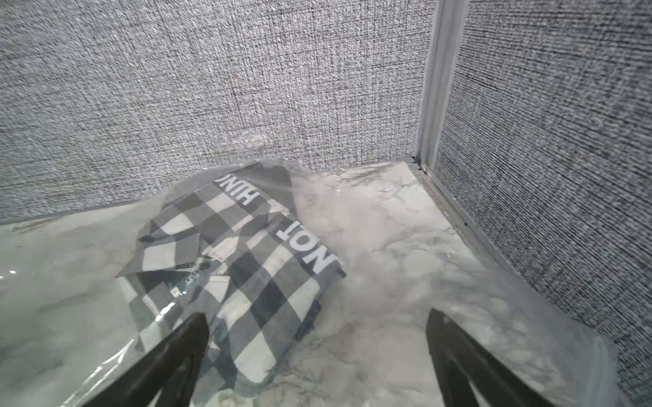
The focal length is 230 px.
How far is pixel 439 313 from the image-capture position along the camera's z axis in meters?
0.09

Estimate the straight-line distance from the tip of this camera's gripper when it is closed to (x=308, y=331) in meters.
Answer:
0.21

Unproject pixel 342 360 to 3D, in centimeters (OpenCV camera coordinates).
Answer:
(2.8, 16.9, 25.5)

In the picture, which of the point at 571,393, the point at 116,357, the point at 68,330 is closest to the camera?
the point at 571,393

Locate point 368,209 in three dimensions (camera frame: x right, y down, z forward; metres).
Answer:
(0.097, 0.021, 0.435)

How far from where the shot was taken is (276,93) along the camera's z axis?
1.564ft

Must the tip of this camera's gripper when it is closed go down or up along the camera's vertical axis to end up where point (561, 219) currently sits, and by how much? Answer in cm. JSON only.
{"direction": "up", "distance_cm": 2.6}

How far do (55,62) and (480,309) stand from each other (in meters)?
0.80

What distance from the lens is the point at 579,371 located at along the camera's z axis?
0.22 m

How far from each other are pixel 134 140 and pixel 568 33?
0.74 metres

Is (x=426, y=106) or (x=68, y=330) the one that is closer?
(x=68, y=330)

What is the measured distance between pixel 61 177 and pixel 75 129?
148mm

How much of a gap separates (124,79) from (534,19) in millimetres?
670

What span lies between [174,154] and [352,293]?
498mm

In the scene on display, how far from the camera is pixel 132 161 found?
54.4 cm

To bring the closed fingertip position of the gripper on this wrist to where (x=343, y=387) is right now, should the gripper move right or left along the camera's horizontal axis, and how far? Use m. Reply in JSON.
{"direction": "right", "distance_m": 0.026}

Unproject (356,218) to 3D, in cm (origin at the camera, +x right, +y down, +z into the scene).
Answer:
(7.1, 3.5, 42.3)

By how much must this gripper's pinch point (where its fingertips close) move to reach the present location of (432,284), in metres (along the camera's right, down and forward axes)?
(0.155, 0.059, 0.213)

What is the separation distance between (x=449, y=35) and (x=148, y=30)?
54.2 centimetres

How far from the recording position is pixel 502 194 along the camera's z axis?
36.2 centimetres

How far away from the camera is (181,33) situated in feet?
1.35

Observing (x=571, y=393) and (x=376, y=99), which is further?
(x=376, y=99)

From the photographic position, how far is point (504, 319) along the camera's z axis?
264mm

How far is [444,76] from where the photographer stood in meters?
0.45

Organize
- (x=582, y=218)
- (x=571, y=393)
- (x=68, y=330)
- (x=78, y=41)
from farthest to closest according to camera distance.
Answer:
1. (x=78, y=41)
2. (x=68, y=330)
3. (x=582, y=218)
4. (x=571, y=393)

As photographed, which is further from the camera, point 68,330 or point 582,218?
point 68,330

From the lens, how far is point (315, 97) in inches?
19.09
